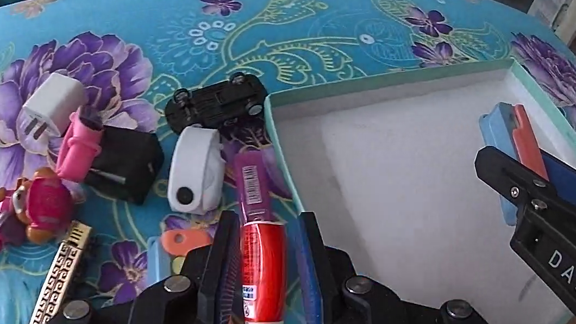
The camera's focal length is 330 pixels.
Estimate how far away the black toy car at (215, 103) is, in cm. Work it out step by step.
True size ≈ 7.5 cm
Edge pixels: (166, 118), (265, 89)
Size in the image = √((265 - 166)² + (118 - 89)²) = 103 px
Distance from the camera = focal length · true size / size in the image = 330 · 7.5 / 103 = 24.0 cm
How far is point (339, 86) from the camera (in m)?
0.244
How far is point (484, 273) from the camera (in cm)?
17.6
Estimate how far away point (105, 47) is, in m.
0.296
